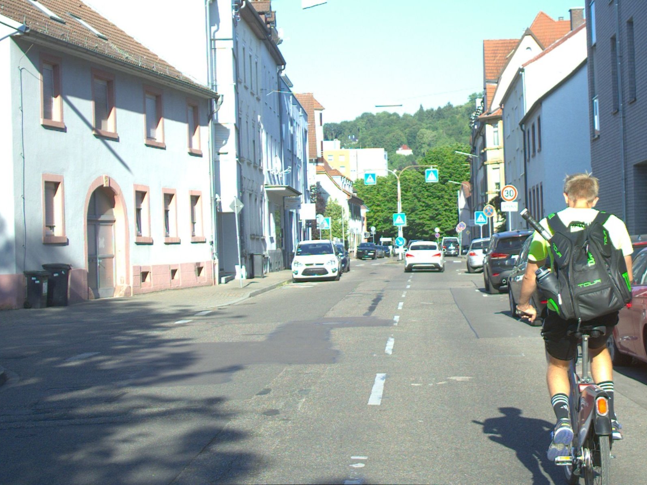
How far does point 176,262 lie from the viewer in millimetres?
43608

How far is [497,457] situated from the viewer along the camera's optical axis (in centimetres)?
970

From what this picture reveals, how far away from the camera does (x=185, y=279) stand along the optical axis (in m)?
44.2

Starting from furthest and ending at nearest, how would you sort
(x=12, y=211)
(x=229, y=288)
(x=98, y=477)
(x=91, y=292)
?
(x=229, y=288)
(x=91, y=292)
(x=12, y=211)
(x=98, y=477)

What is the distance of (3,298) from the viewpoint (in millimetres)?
33629

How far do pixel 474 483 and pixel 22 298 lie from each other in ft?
85.7

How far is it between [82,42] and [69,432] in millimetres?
25613

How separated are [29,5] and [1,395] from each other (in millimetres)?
23942

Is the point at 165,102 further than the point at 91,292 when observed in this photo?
Yes

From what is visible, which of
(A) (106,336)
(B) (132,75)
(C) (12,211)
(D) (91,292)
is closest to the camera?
(A) (106,336)

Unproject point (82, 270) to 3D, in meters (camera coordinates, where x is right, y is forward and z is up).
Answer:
(-6.01, 34.54, -0.69)

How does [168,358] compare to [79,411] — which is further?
[168,358]

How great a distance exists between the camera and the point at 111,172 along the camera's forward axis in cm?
3882

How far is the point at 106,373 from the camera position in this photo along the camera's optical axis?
17078mm

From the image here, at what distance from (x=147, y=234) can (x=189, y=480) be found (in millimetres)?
32767

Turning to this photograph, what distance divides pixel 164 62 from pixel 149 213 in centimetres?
610

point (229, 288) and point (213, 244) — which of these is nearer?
point (229, 288)

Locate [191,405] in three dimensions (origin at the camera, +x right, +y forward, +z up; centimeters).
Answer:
(-124, 1306, -152)

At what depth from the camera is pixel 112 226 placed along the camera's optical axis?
130ft

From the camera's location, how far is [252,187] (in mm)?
52632

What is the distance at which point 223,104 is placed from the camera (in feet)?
161

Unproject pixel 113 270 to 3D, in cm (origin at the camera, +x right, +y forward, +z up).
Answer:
(-599, 3937, -80)

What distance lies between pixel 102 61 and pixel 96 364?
21167 mm
